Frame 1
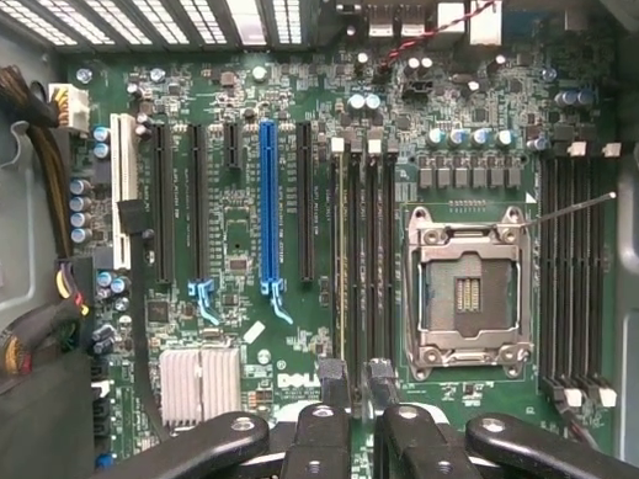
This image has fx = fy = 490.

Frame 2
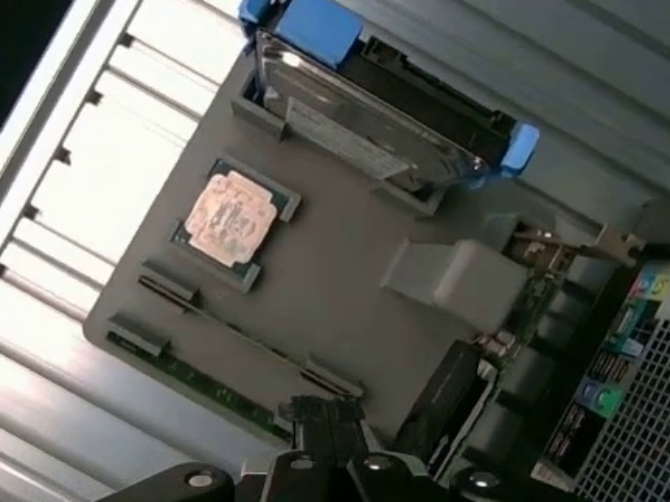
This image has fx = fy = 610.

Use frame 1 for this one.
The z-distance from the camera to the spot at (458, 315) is twenty-nine centimetres.
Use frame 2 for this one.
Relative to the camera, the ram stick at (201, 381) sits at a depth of thirty-five centimetres.
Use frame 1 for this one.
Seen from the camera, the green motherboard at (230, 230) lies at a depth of twenty-nine centimetres.
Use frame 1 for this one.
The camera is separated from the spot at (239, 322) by twenty-nine centimetres.
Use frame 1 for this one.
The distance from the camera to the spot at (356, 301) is twenty-nine centimetres.
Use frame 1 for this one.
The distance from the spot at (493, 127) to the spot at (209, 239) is eighteen centimetres.
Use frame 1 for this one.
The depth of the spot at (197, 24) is twenty-four centimetres.
